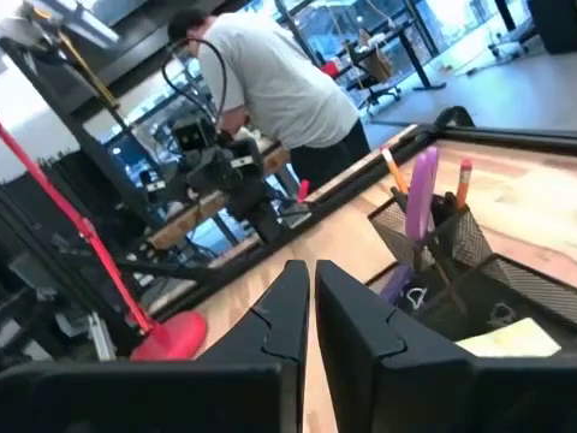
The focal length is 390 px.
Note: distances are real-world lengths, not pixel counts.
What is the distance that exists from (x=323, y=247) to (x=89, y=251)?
432 mm

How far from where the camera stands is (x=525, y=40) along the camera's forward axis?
363.6cm

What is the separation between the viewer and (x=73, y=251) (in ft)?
2.318

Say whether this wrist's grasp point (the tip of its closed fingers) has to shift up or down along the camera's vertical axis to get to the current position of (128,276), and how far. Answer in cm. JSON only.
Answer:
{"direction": "down", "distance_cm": 9.1}

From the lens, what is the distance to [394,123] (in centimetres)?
403.7

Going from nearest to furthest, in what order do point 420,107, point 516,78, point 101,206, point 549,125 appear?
1. point 549,125
2. point 101,206
3. point 516,78
4. point 420,107

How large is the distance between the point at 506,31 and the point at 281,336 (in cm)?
473.9

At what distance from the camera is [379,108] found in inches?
184.83

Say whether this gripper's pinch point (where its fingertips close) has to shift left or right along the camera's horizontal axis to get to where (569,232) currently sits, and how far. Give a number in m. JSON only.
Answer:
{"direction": "right", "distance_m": 0.254}

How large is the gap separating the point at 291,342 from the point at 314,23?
4830 mm

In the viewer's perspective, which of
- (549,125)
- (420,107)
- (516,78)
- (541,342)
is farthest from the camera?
(420,107)

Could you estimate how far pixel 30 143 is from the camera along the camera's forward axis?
8.701ft

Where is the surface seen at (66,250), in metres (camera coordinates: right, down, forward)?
(-0.403, 0.062, 0.701)

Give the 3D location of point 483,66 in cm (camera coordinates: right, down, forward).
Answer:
(191.5, -146.9, 386.3)

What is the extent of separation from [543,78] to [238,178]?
316.9cm

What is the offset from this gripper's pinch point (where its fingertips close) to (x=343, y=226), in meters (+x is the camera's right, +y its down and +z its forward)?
(0.084, -0.001, 0.559)

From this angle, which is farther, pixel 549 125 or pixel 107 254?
pixel 549 125

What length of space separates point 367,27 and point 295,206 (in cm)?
427.9

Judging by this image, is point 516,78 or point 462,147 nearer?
point 462,147

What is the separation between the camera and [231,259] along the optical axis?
780 mm

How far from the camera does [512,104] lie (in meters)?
2.846

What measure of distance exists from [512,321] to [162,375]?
1.127 ft

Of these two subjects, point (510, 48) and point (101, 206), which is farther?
point (510, 48)

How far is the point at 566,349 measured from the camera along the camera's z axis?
0.882 feet

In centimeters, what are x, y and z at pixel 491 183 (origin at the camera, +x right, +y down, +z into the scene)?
(26.5, -4.3, 51.7)

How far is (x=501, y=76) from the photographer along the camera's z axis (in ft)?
11.349

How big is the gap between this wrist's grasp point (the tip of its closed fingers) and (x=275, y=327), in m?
0.043
